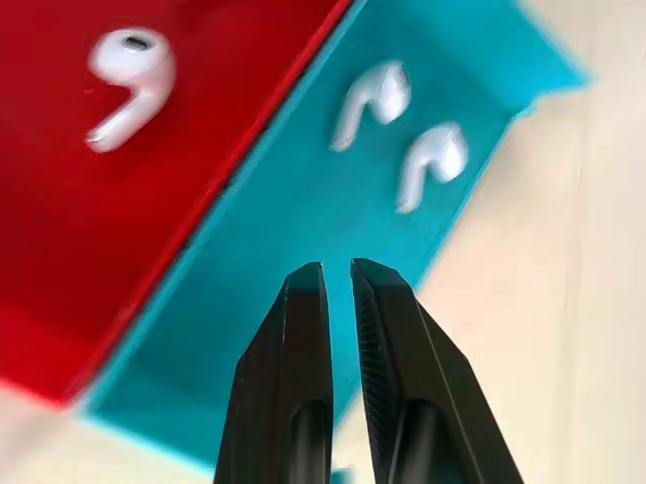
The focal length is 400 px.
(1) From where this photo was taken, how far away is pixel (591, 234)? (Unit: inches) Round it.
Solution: I'd estimate 9 in.
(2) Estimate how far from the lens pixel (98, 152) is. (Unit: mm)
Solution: That's 141 mm.
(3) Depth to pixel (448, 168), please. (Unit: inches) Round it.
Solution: Estimated at 7 in.
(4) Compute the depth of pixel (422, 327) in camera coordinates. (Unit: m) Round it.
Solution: The camera is 0.07 m from pixel (422, 327).
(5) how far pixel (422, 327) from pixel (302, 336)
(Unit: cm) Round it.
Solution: It's about 2 cm.
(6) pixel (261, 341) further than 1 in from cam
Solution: Yes
